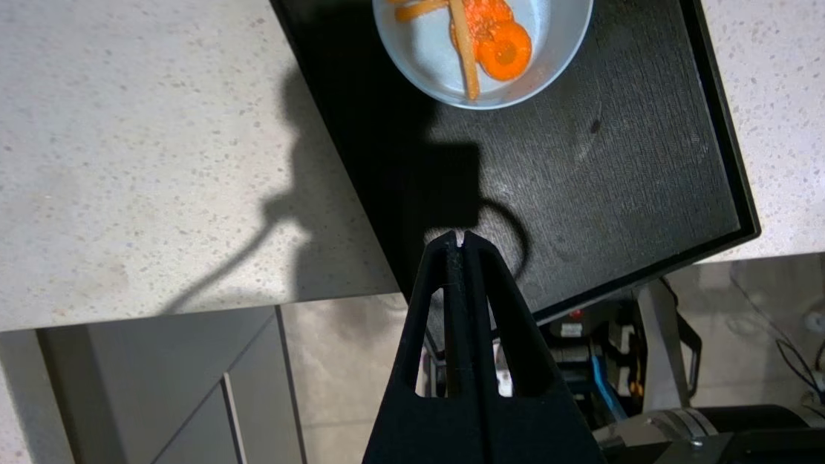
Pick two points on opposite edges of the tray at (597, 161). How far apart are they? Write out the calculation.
Physical size ≈ 27.0 cm
Edge pixels: (341, 161), (741, 161)
Size in the image = 741 - 341 = 400 px
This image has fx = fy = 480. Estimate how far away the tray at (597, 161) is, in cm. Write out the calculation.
Distance = focal length * physical size / size in the image = 480 * 27.0 / 400 = 32.4 cm
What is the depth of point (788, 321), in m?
1.24
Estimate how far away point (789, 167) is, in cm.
34.8
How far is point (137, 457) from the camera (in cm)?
52.9
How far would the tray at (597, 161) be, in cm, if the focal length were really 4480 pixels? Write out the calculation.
Distance = focal length * physical size / size in the image = 4480 * 27.0 / 400 = 302.4 cm
